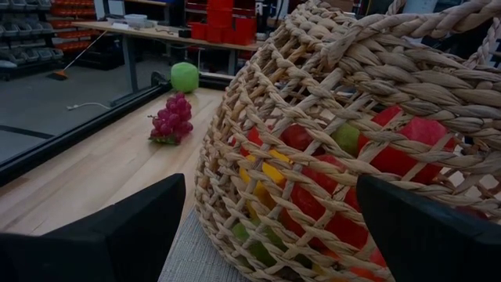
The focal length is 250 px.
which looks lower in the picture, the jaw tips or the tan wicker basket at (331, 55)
the jaw tips

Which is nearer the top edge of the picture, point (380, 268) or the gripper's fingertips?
the gripper's fingertips

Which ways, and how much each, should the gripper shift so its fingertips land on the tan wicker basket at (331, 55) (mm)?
right 36 millimetres; up 53 millimetres; forward 59 millimetres

